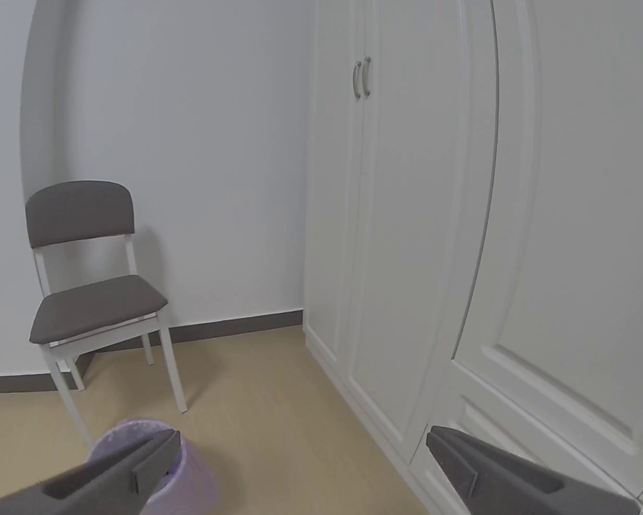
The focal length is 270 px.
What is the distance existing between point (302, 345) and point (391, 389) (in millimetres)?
692

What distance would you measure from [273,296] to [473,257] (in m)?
1.08

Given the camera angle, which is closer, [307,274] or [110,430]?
[110,430]

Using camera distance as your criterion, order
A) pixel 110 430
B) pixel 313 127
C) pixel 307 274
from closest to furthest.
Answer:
1. pixel 110 430
2. pixel 313 127
3. pixel 307 274

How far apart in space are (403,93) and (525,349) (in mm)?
563

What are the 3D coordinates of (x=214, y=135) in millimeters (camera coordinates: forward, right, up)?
(1072, -446, 532)

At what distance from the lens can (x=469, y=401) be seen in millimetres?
426

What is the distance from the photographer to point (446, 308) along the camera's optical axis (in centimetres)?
49.9

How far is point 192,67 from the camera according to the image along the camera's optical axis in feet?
3.13

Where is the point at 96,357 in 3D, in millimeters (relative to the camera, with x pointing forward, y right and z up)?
(982, -1087, -445)

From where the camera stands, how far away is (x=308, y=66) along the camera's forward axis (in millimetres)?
1151

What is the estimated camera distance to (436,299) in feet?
1.73

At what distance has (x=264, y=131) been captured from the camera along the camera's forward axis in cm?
115.9

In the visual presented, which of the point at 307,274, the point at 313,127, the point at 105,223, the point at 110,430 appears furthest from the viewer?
the point at 307,274

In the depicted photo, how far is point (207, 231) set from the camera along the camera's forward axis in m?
1.16

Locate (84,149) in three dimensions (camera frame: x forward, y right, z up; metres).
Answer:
(0.845, -0.949, 0.485)

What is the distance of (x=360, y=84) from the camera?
2.257 feet

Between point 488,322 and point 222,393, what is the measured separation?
0.92 metres

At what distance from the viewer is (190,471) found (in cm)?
38.8

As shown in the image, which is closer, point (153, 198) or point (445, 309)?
point (445, 309)

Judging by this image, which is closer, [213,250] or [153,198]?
[153,198]

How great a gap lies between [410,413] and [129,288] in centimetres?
90.6

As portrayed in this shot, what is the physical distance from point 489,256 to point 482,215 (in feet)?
0.22
